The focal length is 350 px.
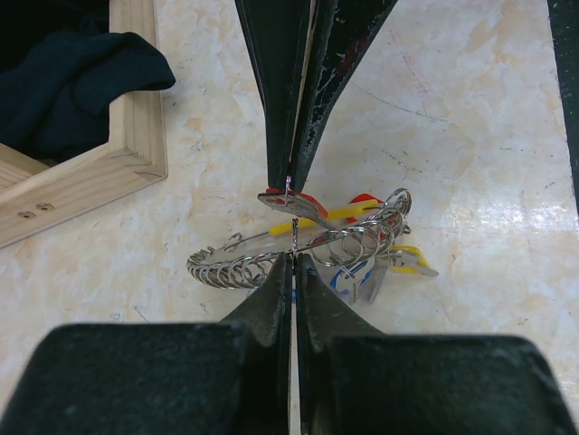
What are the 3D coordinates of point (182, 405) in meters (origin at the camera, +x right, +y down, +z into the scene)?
(-0.009, 0.016, 0.030)

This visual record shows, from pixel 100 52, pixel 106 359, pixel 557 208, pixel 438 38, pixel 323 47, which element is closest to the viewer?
pixel 106 359

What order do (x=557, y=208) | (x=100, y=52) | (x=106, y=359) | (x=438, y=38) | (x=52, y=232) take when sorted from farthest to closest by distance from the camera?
(x=52, y=232), (x=100, y=52), (x=438, y=38), (x=557, y=208), (x=106, y=359)

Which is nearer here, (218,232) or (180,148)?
(218,232)

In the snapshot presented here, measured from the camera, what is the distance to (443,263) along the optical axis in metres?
0.209

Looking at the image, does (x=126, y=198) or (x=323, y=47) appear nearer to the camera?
(x=323, y=47)

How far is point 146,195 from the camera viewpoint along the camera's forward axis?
30.9cm

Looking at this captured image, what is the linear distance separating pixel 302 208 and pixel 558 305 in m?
0.149

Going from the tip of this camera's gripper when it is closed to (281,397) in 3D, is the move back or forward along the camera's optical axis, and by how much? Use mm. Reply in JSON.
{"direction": "back", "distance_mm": 89}

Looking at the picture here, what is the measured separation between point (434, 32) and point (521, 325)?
0.212 metres

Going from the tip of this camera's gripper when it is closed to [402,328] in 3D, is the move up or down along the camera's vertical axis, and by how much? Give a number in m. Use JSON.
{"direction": "down", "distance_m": 0.045}

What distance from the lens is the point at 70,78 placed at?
11.20 inches

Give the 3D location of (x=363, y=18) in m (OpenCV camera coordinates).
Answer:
(0.017, -0.049, 0.086)

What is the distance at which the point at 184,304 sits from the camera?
0.259 metres

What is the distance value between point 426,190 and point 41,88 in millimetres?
312

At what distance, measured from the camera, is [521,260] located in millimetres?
195

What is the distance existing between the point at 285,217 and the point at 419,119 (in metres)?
0.116

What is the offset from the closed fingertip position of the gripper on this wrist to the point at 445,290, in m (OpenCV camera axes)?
(0.087, 0.023, 0.054)

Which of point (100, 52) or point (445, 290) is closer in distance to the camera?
point (445, 290)

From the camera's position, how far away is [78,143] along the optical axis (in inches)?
12.20

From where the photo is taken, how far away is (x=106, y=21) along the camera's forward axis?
33.2cm

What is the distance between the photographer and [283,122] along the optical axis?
0.110 meters

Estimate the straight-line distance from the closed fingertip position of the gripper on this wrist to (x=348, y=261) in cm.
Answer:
2.4

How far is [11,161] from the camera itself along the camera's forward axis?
274mm

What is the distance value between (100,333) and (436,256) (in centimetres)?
20.6

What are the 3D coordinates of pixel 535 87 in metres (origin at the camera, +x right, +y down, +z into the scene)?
(0.155, -0.084, 0.224)

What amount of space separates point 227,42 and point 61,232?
0.789ft
